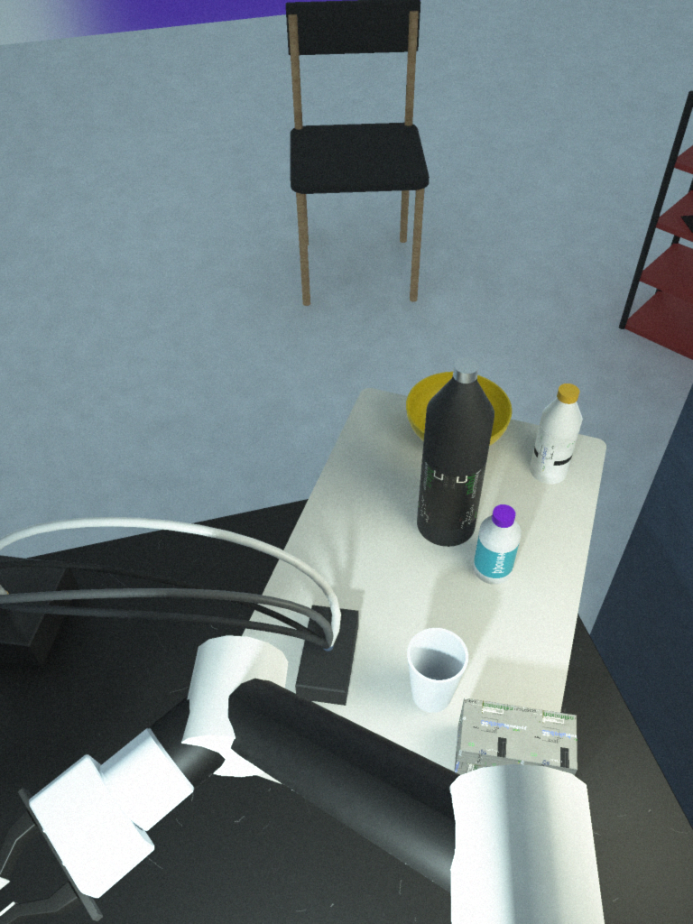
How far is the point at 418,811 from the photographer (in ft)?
1.745

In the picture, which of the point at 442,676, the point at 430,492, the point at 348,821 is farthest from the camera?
the point at 430,492

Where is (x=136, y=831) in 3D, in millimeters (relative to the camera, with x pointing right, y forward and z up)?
(-177, 678, -311)

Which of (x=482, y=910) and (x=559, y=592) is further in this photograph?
(x=559, y=592)

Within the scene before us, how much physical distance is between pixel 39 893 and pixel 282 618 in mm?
395

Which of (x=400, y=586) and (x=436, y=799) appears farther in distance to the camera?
(x=400, y=586)

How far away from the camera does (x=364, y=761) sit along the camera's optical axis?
0.585 metres

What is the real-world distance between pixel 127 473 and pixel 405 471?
4.153 feet

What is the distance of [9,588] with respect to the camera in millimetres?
1074

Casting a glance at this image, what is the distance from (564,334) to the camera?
2730mm

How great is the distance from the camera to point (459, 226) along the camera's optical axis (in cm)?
319.5

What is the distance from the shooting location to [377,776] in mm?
568

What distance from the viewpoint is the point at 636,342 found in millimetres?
2697

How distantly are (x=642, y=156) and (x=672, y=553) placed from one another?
2.677 metres

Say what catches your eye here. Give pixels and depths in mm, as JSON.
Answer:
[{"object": "box", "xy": [514, 737], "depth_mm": 911}]

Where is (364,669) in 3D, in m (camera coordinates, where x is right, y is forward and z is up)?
(0.023, 1.053, -0.272)

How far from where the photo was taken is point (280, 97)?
4007 millimetres

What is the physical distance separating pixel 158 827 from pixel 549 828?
594 mm
